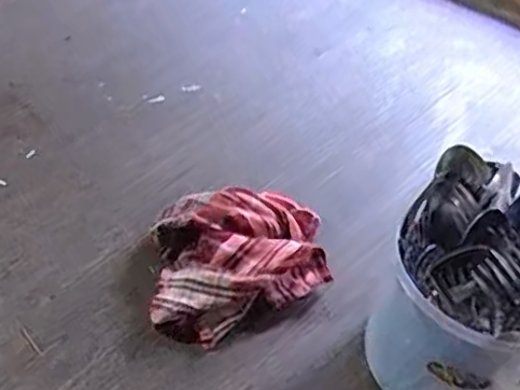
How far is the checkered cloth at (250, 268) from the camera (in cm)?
60.1
